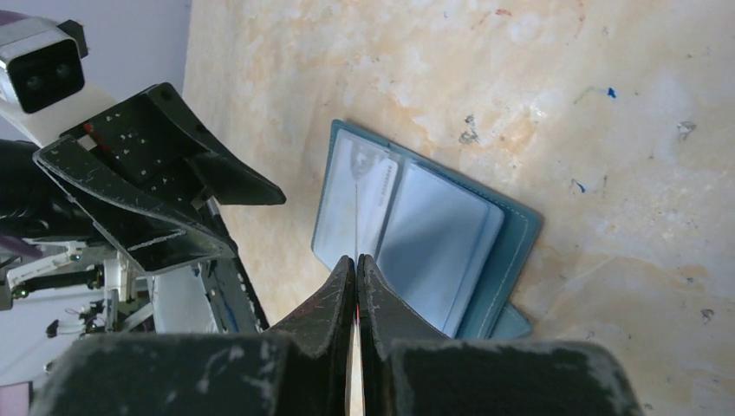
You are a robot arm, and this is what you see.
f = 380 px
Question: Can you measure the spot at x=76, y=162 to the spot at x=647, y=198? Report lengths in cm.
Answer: 28.2 cm

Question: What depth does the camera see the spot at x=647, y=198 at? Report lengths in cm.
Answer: 12.2 cm

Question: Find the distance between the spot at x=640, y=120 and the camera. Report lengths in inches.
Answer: 4.9 in

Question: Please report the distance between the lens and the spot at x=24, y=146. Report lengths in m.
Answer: 0.272 m

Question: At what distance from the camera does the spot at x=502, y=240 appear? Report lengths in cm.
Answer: 16.0 cm

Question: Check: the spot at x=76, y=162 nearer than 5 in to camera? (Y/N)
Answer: N

